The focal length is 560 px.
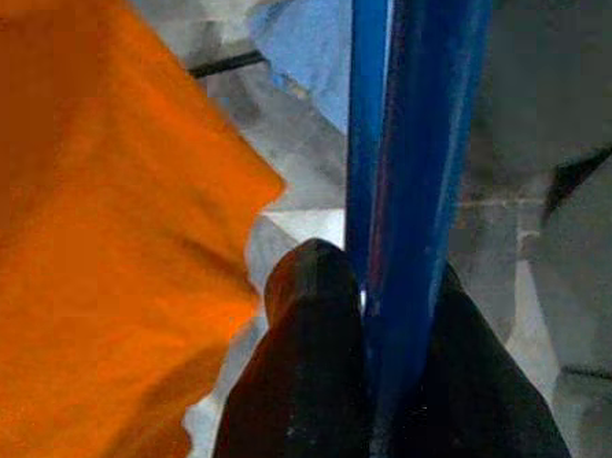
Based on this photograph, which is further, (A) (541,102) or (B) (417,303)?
(A) (541,102)

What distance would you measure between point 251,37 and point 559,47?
0.47 metres

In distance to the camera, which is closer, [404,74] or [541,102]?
[404,74]

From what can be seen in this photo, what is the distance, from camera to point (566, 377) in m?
0.67

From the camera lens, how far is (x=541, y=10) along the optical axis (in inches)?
19.57

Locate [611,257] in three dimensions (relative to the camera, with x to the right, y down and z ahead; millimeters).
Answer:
(274, 25, 486)

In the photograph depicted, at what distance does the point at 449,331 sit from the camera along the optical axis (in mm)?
68

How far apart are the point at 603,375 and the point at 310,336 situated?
57.9 centimetres

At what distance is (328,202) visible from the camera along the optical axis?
80.0cm

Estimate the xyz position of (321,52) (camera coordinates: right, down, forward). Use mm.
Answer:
(22, -242, 763)

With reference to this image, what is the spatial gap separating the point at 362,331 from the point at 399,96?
31mm

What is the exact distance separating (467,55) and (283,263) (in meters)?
0.05

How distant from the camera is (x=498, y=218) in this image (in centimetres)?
78.1

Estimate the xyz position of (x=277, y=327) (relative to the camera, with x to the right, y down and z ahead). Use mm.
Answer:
(-4, 13, 72)

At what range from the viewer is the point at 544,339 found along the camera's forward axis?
75.2 centimetres

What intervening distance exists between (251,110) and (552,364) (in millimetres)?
559

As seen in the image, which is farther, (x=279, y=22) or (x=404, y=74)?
(x=279, y=22)

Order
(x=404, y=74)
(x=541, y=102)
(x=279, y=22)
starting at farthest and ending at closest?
(x=279, y=22)
(x=541, y=102)
(x=404, y=74)

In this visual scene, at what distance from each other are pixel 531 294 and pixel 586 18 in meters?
0.42

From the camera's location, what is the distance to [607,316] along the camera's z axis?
0.51 m

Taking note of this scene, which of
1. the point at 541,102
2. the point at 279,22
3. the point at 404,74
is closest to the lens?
the point at 404,74

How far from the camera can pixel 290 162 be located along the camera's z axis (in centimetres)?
81.2

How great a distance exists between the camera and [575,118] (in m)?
0.50
